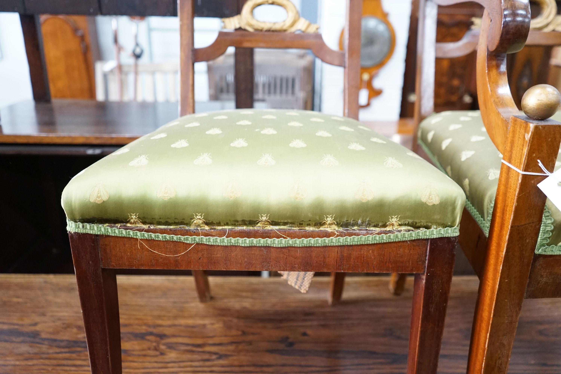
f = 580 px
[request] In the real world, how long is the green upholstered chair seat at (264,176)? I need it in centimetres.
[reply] 48
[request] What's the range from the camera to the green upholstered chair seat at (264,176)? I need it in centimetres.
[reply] 70
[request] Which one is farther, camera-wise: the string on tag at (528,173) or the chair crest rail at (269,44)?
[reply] chair crest rail
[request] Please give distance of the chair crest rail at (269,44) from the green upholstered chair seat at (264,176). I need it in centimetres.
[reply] 50
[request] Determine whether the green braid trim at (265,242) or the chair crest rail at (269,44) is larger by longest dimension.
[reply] green braid trim
